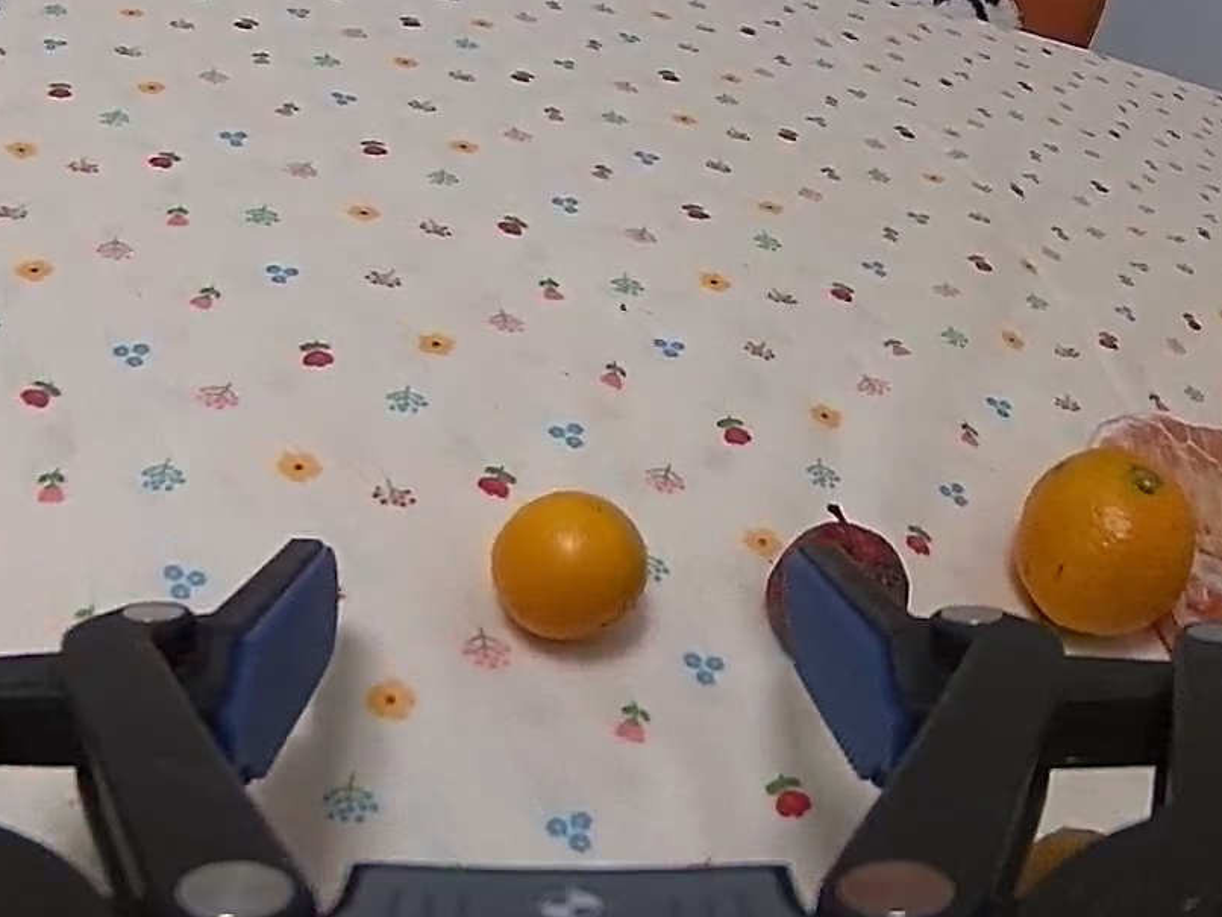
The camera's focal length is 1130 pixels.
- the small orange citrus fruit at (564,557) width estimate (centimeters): 2.5
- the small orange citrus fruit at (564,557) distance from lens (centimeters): 17.7
